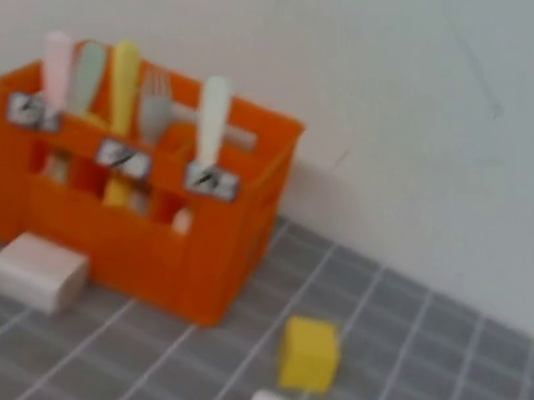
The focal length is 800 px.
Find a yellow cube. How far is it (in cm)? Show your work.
Pixel: (308, 354)
Edge pixels: (304, 389), (314, 320)
Span in the image = sqrt((314 - 304)^2 + (389 - 320)^2) = 70 px
Physical span ≈ 4.6 cm
Depth = focal length * physical span / span in the image = 800 * 4.6 / 70 = 52.6 cm
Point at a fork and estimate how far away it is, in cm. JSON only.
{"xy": [157, 94], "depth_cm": 57.7}
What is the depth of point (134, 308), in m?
0.57
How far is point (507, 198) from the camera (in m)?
0.66
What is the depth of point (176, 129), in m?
0.61
